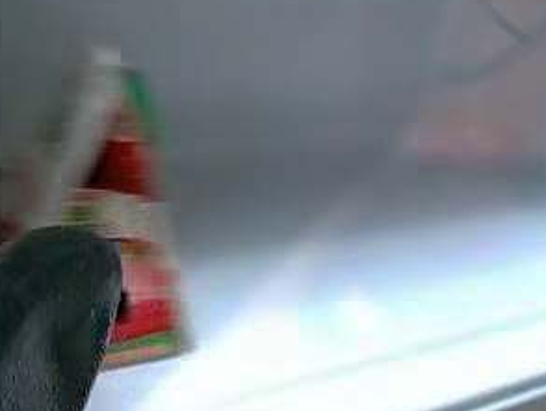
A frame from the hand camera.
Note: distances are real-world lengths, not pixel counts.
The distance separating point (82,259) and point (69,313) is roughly 0.011 m.
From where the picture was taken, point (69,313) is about 0.084 m away.
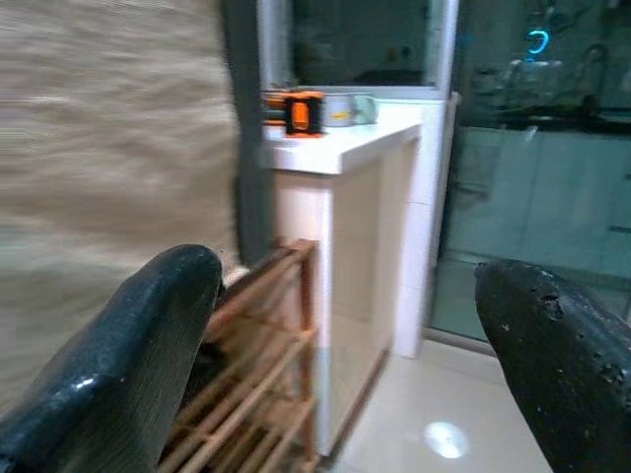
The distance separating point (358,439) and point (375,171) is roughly 0.663 m.
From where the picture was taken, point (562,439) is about 0.070 m away.
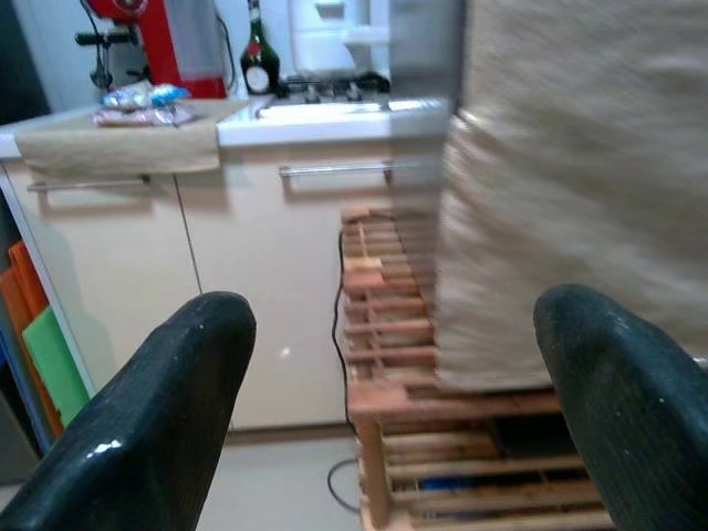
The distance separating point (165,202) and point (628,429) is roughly 0.839 m.
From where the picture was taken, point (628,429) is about 0.069 m away.
